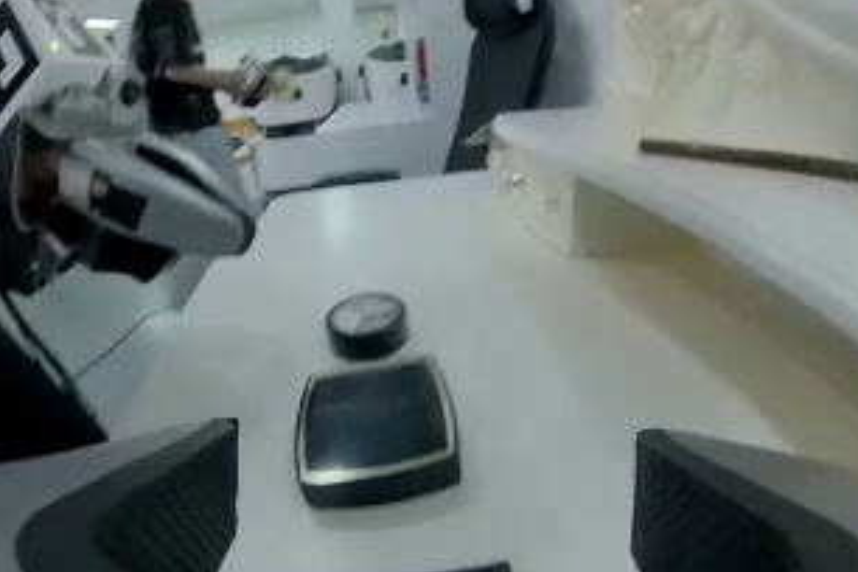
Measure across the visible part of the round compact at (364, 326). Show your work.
Physical span ≈ 4.7 cm
Opposite edges: (326, 326), (407, 326)
Span in the image = 407 − 326 = 81 px
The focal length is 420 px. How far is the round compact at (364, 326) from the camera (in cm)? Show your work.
Distance from the camera = focal length × physical span ÷ span in the image = 420 × 4.7 ÷ 81 = 24.4 cm
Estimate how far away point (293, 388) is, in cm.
21.7
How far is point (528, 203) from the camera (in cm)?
37.0
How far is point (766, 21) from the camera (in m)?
0.199
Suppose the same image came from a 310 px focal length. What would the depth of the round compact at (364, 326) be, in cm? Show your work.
Distance from the camera = focal length × physical span ÷ span in the image = 310 × 4.7 ÷ 81 = 18.0 cm
